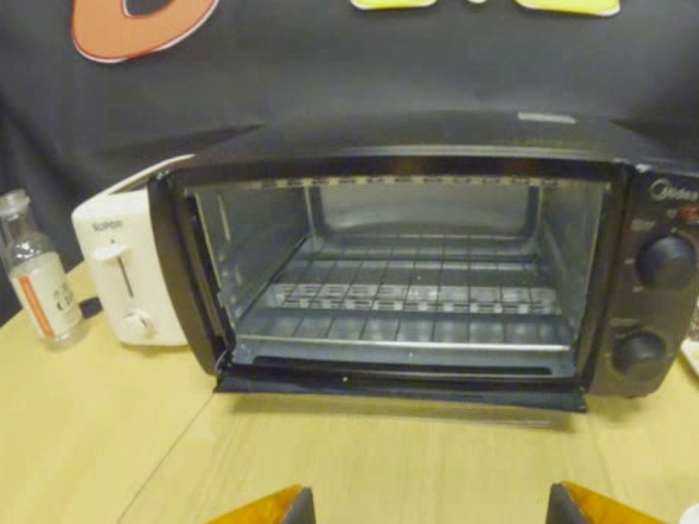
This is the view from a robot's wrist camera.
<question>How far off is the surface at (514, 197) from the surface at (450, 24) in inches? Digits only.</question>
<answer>11.3</answer>
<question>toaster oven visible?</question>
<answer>Yes</answer>
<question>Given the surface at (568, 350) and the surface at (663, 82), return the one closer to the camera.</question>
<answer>surface at (568, 350)</answer>
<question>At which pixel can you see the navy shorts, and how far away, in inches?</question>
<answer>Not in frame</answer>
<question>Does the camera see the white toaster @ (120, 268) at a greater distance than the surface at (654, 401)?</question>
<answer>Yes</answer>
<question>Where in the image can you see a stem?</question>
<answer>Not found</answer>
